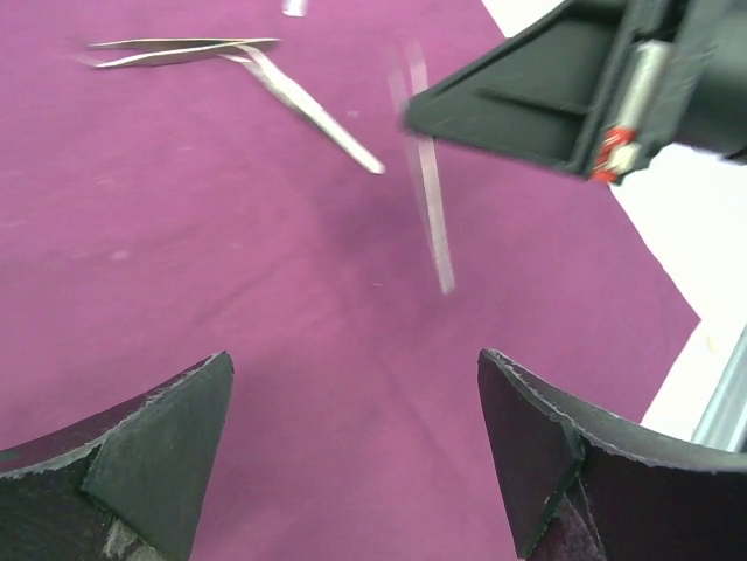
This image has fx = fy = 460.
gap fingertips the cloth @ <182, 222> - 0.138m.
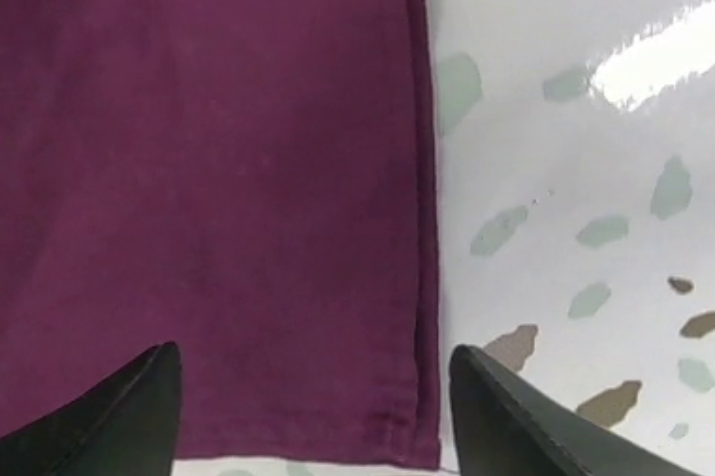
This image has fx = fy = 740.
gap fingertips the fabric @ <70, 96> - 0.085m.
